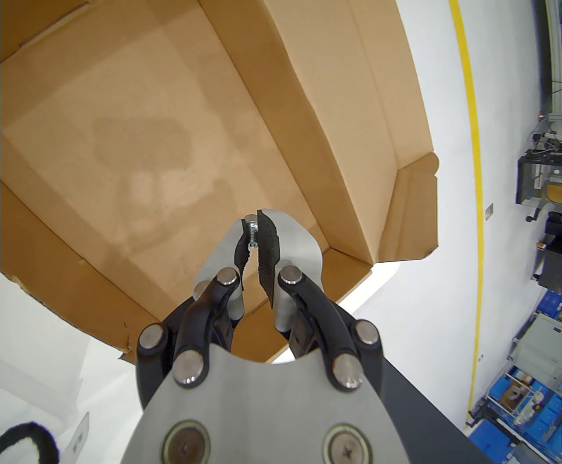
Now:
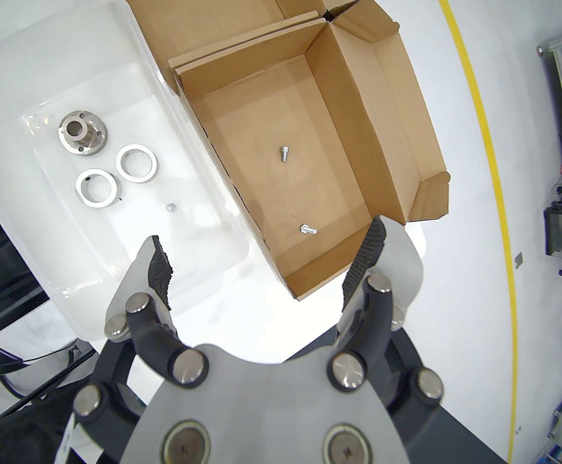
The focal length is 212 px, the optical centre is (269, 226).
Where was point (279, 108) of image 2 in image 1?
[133, 81]
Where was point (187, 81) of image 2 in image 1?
out of view
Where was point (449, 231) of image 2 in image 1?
hidden
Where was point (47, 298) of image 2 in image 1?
out of view
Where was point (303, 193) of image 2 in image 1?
[211, 229]
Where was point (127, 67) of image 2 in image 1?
out of view
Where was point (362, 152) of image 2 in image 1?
[302, 154]
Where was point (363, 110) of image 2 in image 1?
[293, 79]
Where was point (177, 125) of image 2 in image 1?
out of view
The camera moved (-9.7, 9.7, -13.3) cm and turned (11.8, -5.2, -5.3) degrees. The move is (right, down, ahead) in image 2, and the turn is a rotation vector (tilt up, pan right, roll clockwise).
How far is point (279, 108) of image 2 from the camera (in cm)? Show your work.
Match in image 1: (133, 81)
Lens distortion: too large to triangulate
Estimated depth ≈ 32.2 cm
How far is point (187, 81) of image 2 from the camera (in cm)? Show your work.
Match in image 1: out of view, so can't triangulate
Estimated depth ≈ 24.6 cm
